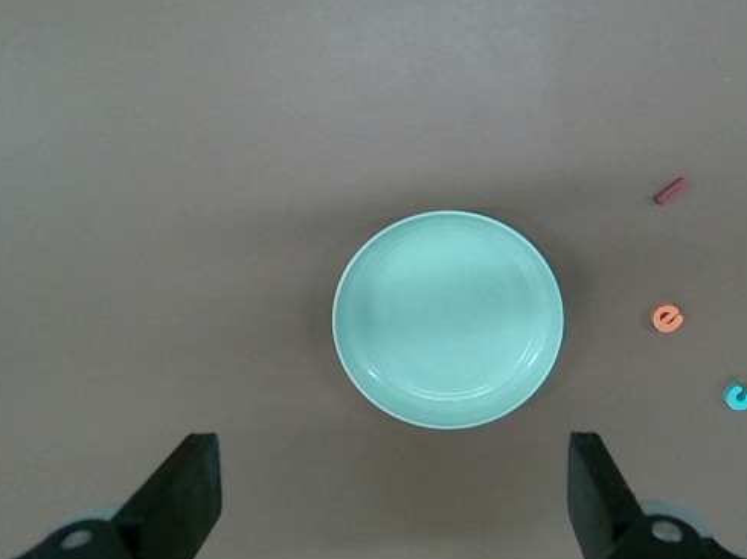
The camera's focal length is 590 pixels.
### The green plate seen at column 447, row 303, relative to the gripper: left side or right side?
right

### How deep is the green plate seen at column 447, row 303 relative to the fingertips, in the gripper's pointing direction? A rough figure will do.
Estimated 0.36 metres.

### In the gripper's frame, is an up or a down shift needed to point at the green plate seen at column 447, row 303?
Go down.

